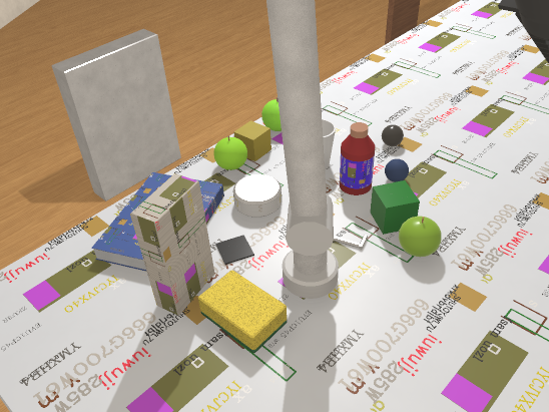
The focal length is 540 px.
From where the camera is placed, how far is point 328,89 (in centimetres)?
126.9

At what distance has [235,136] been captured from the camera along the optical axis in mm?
1059

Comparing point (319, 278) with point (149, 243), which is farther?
point (319, 278)

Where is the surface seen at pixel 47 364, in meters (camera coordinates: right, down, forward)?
(-0.308, 0.215, 0.726)

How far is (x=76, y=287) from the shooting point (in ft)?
2.725

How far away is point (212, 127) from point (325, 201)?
227.9cm

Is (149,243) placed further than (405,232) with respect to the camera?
No

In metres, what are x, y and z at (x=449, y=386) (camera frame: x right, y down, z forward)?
(0.219, 0.226, 0.677)

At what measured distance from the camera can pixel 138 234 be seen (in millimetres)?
697

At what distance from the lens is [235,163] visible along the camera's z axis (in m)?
1.014

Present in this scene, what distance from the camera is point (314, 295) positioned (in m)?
0.784

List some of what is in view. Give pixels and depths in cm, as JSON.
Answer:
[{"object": "block", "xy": [254, 139], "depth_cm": 103.3}, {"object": "tile", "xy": [234, 250], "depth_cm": 87.3}, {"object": "bottle", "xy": [357, 160], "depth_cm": 92.1}, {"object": "sponge", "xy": [242, 310], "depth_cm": 73.6}]

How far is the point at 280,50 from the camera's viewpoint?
1.860ft

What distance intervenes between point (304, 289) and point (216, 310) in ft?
0.426

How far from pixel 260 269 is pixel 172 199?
0.701 ft

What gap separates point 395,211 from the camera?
2.829 feet

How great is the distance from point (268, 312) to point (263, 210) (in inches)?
9.28
